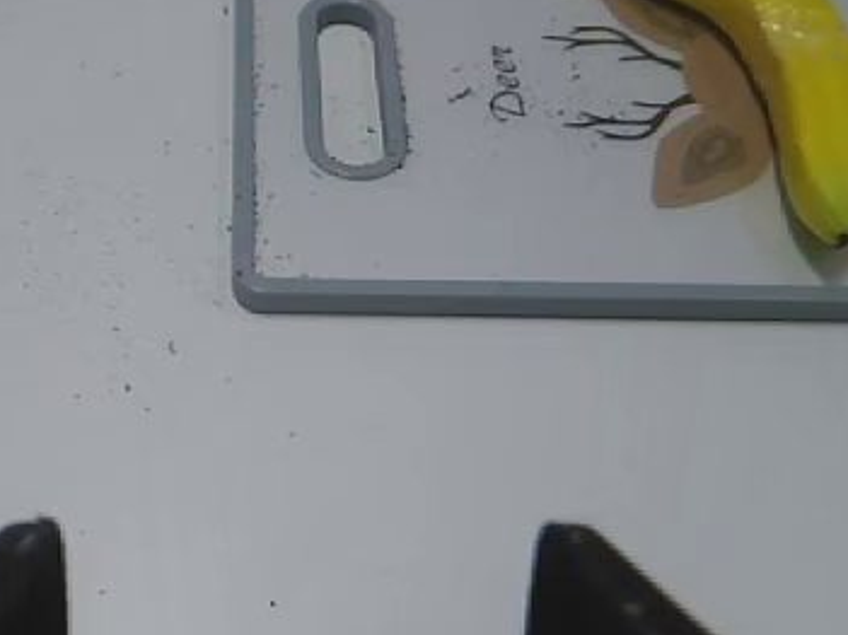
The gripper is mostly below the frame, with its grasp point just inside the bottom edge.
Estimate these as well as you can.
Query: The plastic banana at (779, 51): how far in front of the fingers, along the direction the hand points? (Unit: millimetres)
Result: Measured along the approach axis, the fingertips are short of the plastic banana at (779, 51) by 358 millimetres.
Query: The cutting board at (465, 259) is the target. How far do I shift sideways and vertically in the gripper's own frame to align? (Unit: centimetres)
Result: To center the cutting board at (465, 259) on the tool axis, the gripper moves 6.3 centimetres to the right and 6.4 centimetres down.
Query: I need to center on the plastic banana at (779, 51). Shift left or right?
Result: The lateral correction needed for the plastic banana at (779, 51) is to the right.
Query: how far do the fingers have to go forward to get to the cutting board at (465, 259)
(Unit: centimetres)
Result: For the fingertips to be even with the cutting board at (465, 259), the arm must advance 30.2 centimetres.
